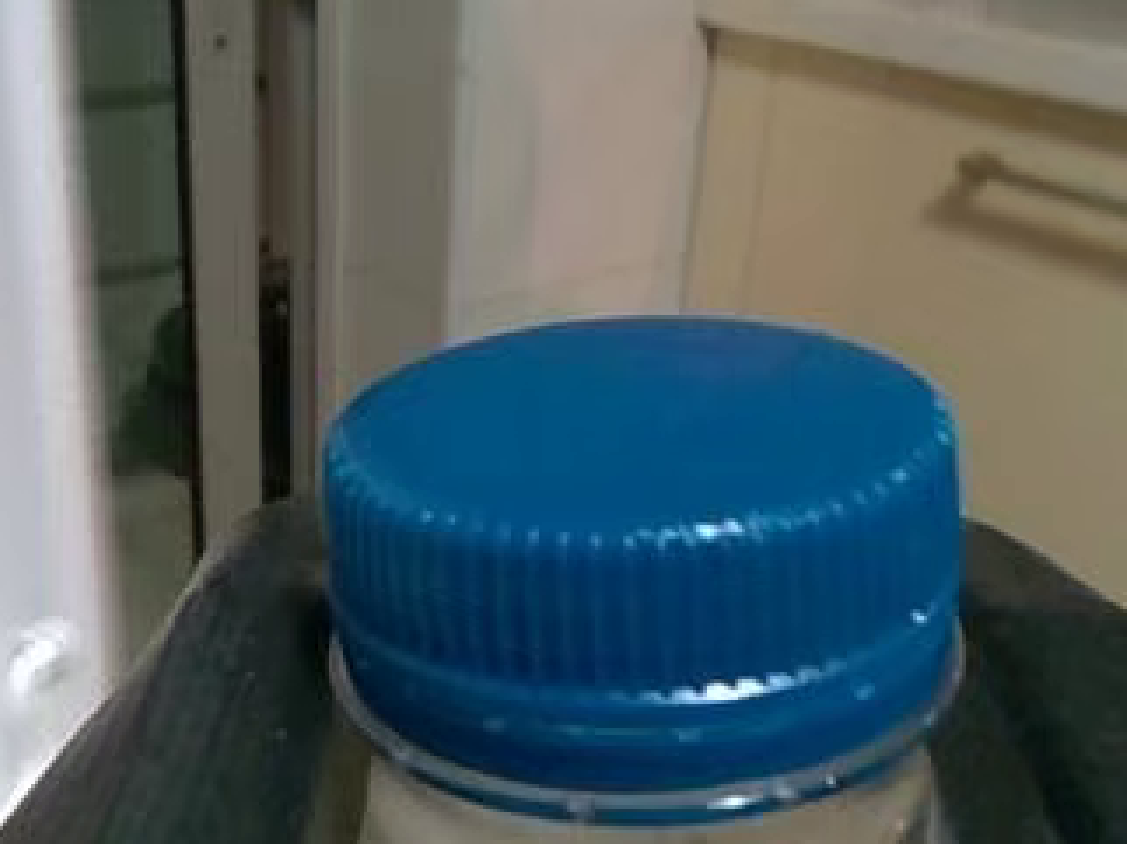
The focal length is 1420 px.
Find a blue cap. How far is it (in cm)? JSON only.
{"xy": [642, 558], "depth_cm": 5.8}
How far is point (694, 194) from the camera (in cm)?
107.7
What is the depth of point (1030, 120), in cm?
85.2
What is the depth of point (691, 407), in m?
0.071
